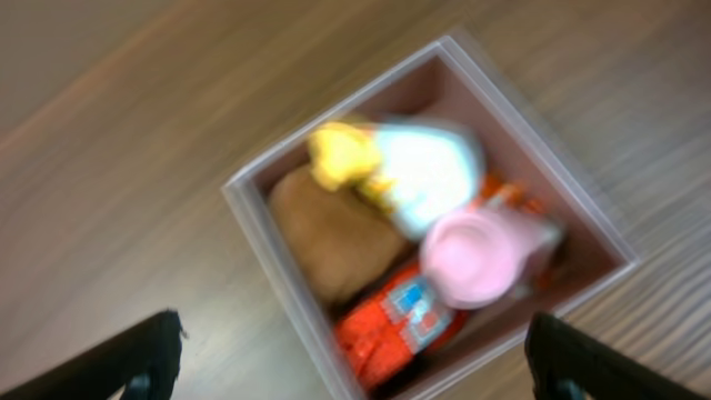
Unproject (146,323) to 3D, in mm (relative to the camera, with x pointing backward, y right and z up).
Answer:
(-81, -48, -28)

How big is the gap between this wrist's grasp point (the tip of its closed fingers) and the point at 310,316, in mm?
160

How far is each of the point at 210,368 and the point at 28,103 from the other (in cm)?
39.6

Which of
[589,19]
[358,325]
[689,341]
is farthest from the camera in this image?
[589,19]

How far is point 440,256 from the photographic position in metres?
0.245

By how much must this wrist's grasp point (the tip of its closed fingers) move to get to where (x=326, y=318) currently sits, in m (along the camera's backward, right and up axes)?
(-0.156, -0.020, -0.048)

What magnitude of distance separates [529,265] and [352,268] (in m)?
0.125

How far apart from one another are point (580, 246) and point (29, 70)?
623mm

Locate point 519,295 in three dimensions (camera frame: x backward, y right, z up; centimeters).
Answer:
(-28.4, 12.9, -7.4)

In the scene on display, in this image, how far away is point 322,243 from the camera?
0.826 ft

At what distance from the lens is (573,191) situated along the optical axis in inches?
8.48

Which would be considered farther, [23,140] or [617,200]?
[23,140]

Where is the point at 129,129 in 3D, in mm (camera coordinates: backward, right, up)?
(-404, -257, 81)

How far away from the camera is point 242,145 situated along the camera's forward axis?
1.220 ft

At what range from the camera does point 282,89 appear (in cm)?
37.6

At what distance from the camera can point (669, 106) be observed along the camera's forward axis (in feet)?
0.991

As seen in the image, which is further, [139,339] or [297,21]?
[297,21]

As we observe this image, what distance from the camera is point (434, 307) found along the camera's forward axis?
0.791ft

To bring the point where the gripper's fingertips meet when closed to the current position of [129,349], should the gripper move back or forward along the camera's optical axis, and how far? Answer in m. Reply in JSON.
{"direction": "back", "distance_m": 0.021}

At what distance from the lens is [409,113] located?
0.322 m

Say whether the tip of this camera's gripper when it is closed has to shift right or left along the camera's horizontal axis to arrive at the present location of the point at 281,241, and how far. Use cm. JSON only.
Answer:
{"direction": "left", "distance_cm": 5.2}

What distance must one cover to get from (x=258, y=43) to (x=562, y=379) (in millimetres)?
409

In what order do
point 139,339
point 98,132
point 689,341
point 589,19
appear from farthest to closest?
point 98,132 > point 589,19 > point 689,341 > point 139,339

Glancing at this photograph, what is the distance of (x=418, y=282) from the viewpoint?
0.806 feet

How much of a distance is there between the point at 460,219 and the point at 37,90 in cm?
52.2

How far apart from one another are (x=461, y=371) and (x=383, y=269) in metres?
0.088

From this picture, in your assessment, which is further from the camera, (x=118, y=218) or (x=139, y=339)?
(x=118, y=218)
